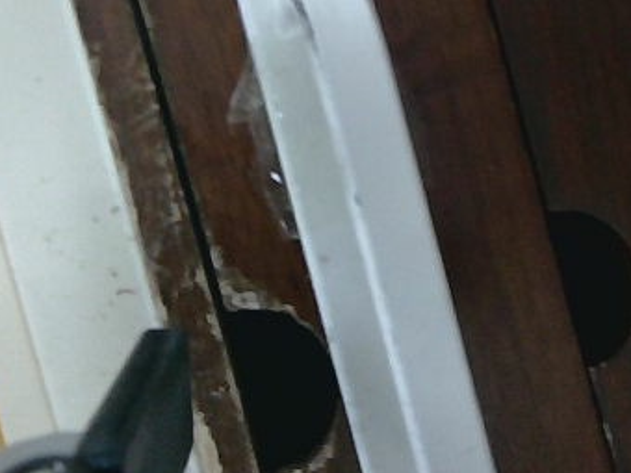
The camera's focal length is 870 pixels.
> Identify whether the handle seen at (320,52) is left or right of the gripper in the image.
left
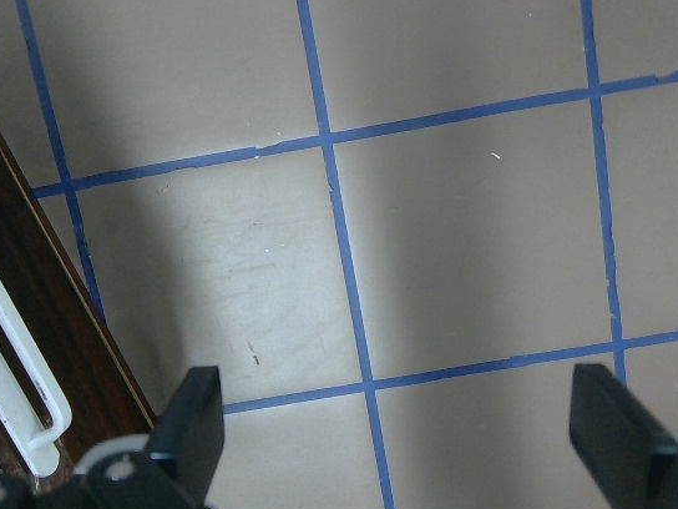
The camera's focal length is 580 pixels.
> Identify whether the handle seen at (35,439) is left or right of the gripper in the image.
left
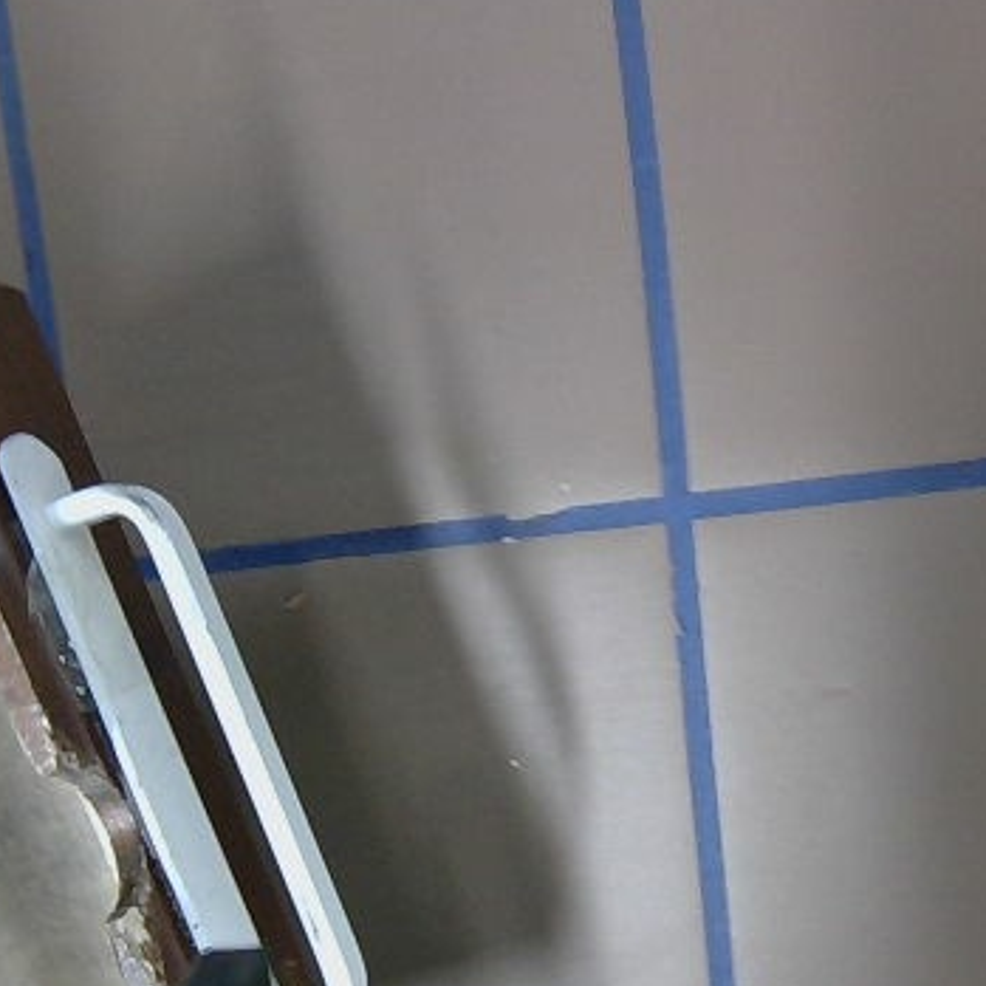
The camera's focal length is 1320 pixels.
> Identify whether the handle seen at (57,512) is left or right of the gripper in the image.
left
